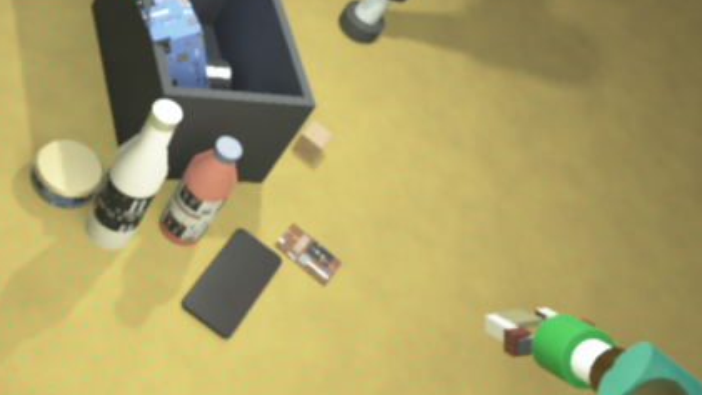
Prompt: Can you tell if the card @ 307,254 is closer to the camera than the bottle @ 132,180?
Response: no

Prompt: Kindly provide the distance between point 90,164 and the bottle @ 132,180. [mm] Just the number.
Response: 142

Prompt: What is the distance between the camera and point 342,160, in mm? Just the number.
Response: 1329

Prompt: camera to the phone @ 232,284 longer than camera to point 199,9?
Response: no

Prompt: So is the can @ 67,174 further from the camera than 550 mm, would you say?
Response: yes

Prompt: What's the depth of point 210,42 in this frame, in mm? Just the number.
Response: 1334

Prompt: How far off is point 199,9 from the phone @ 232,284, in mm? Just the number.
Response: 450

